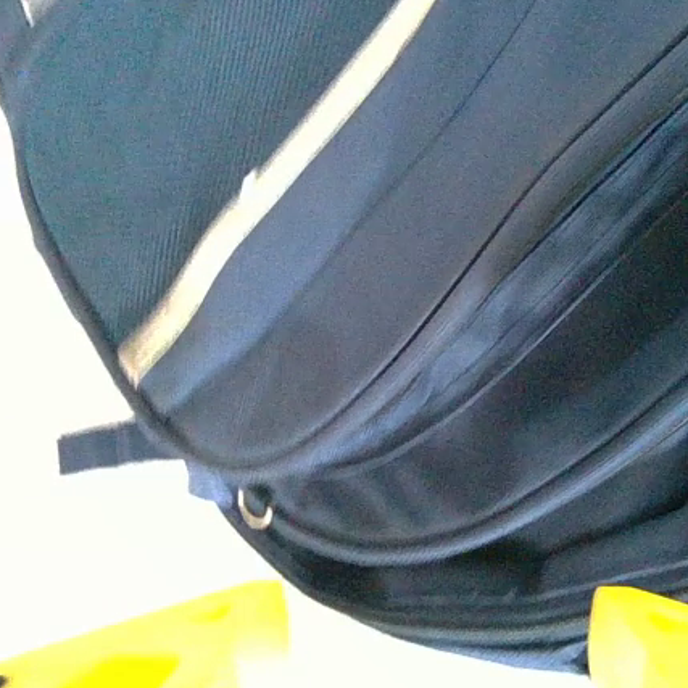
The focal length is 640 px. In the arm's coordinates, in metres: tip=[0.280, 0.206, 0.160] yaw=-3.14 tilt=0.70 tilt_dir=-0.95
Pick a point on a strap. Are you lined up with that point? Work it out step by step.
Strap: pixel (120, 443)
Going straight down, the gripper lands at: (569, 551)
Gap right in the picture ≈ -0.257 m
Gap up in the picture ≈ 0.027 m
Picture right, in the arm's axes = (cos(yaw), sin(yaw)) = (cos(-3.14), sin(-3.14)) = (-1.000, -0.002)
Picture up, in the arm's axes = (-sin(yaw), cos(yaw)) = (0.002, -1.000)
Move = gap right · picture right + gap up · picture up = -0.257 · (-1.000, -0.002) + 0.027 · (0.002, -1.000) = (0.257, -0.026) m
Goal = tip + move = (0.280, 0.206) + (0.257, -0.026) = (0.537, 0.180) m
Length of the move = √(0.257² + (-0.026)²) = 0.258 m
Lined up (within 0.02 m)? 0.258 ≥ 0.02, so no
